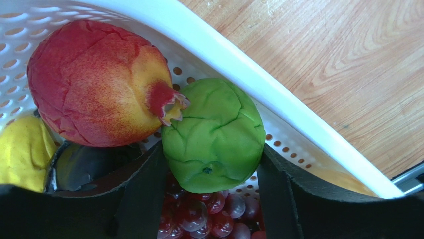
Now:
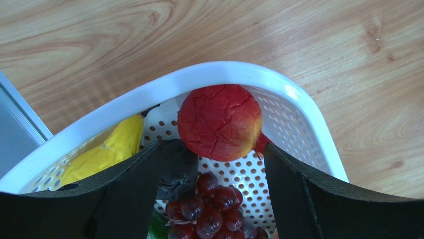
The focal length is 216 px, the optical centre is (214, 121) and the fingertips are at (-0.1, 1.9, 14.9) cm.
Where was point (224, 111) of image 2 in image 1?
[57, 71]
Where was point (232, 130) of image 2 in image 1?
[80, 98]
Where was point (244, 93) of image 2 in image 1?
[97, 30]
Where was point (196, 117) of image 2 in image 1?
[34, 96]
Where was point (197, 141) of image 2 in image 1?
[61, 131]
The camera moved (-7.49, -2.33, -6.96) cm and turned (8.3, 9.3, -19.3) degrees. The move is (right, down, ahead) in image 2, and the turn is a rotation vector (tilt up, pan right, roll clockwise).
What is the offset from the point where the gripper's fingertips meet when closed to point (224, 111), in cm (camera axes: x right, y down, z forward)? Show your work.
Match in image 1: (57, 71)
Lens distortion: small
Corrected for the turn = (57, 71) rotated by (-8.3, -9.3, 19.3) degrees = (29, 39)
Shift in x = 29 − 224 = -195 px
Pixels from centre = 29 − 214 = -185 px
Depth = (focal length × move right − pixels from centre × move ahead) / shift = (216 × (-7.49) − (-185) × (-6.96)) / (-195) = (-1617.84 − 1287.6) / (-195) = -2905.44 / (-195) = 14.9 cm
Right of the camera = (x − centre x) × depth / focal length = (224 − 214) × 14.9 / 216 = 0.7 cm
Down from the camera = (y − centre y) × depth / focal length = (111 − 121) × 14.9 / 216 = -0.7 cm
From the fingertips = (right, down, depth) − fingertips = (0.7, -0.7, 14.9) − (-0.1, 1.9, 14.9) = (0.8, -2.6, 0.0) cm
Between the fingers? no
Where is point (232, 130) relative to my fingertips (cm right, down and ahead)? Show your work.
Match in image 1: (80, 98)
Lens distortion: small
Corrected for the turn = (80, 98) rotated by (-8.3, -9.3, 19.3) degrees = (42, 75)
Shift in x = 42 − 232 = -190 px
Pixels from centre = 42 − 214 = -172 px
Depth = (focal length × move right − pixels from centre × move ahead) / shift = (216 × (-7.49) − (-172) × (-6.96)) / (-190) = (-1617.84 − 1197.12) / (-190) = -2814.96 / (-190) = 14.8 cm
Right of the camera = (x − centre x) × depth / focal length = (232 − 214) × 14.8 / 216 = 1.2 cm
Down from the camera = (y − centre y) × depth / focal length = (130 − 121) × 14.8 / 216 = 0.6 cm
From the fingertips = (right, down, depth) − fingertips = (1.2, 0.6, 14.8) − (-0.1, 1.9, 14.9) = (1.3, -1.3, -0.1) cm
Between the fingers? maybe
